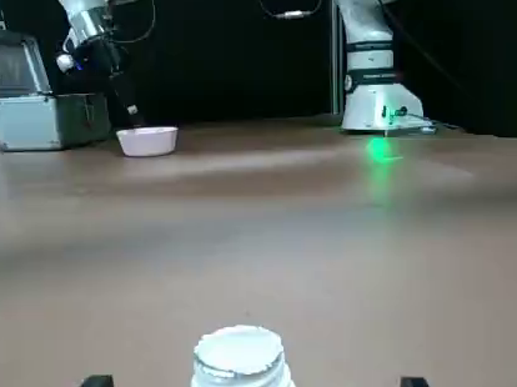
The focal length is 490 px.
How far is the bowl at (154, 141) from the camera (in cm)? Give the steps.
Real span: about 10.5 cm
Edge pixels: (120, 143), (175, 140)
Apparent span = sqrt((175 - 120)^2 + (143 - 140)^2) = 55 px
Distance = focal length * real span / apparent span = 490 * 10.5 / 55 = 93.5 cm
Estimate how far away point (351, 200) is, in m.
0.538
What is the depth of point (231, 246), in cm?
40.5
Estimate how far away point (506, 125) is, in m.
1.015
